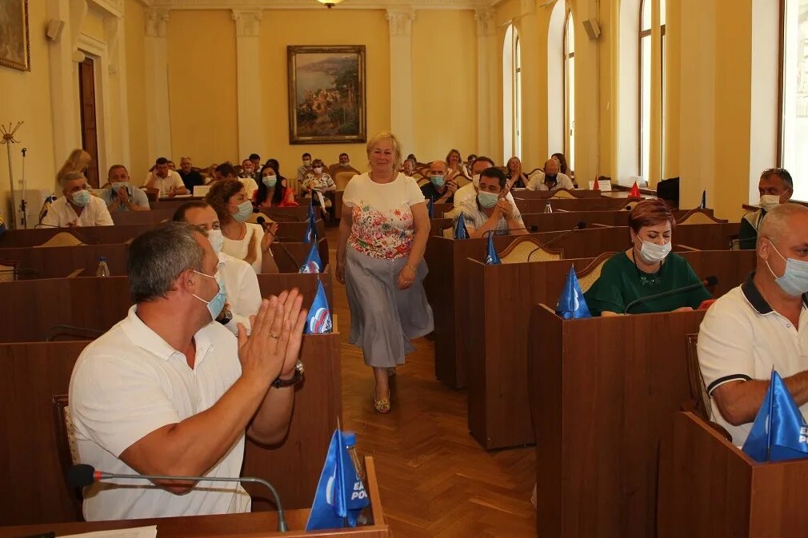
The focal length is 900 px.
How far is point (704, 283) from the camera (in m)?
3.75
